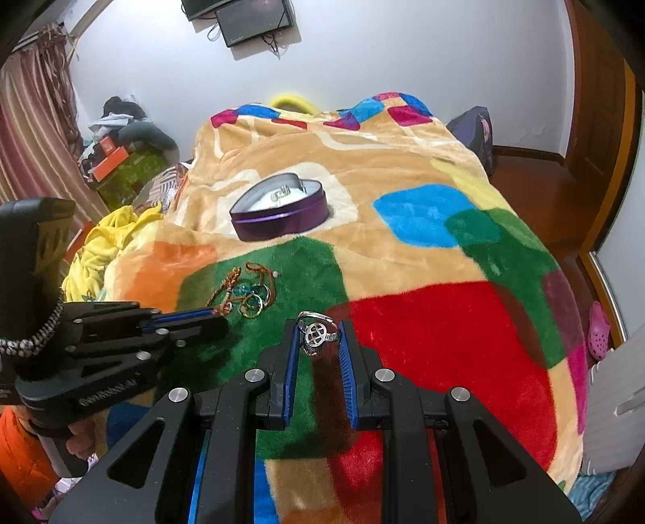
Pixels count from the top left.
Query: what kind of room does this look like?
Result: a bedroom
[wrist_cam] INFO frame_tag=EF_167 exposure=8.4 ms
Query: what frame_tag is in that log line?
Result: The frame_tag is EF_167.
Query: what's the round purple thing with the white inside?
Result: an open jewelry box
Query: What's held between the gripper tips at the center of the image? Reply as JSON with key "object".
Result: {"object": "silver ring-like jewelry with an openwork design"}
Query: Please identify which of point (321,300) and the patchwork fleece blanket @ (423,169) is nearest the camera.
Result: point (321,300)
Query: What's the camera's distance to point (167,259)? Measure in centimeters.
Result: 25.4 cm
Query: How far apart, point to point, are point (265,398) and the patchwork fleece blanket @ (423,169)? Measure in centimeters.
Result: 29.7 cm
